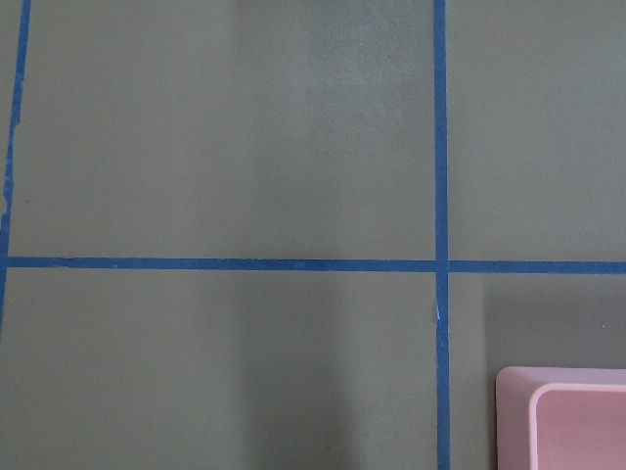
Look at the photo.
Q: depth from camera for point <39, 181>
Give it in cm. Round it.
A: Maybe 43 centimetres.
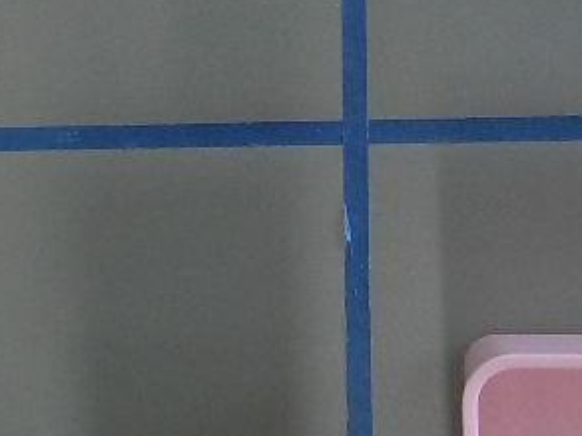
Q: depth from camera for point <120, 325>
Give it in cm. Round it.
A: Maybe 39 centimetres.
